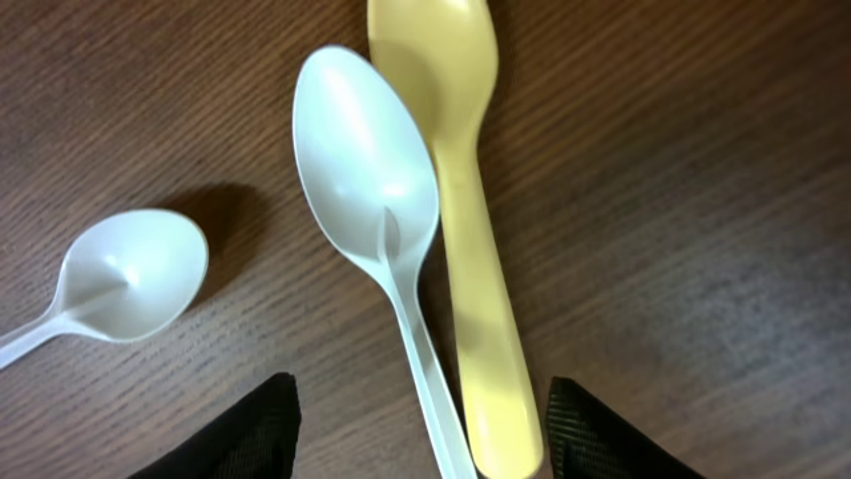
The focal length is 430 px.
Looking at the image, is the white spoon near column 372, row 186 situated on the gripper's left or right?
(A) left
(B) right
(A) left
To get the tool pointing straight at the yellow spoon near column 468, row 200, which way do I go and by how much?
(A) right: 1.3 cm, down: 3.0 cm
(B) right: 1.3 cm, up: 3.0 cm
(B) right: 1.3 cm, up: 3.0 cm
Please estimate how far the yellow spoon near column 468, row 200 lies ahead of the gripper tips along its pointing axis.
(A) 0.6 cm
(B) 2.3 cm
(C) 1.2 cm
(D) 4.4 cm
(D) 4.4 cm
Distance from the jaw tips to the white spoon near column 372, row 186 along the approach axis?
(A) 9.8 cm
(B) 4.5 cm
(B) 4.5 cm
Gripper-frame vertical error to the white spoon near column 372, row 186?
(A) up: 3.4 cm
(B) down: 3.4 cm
(A) up: 3.4 cm
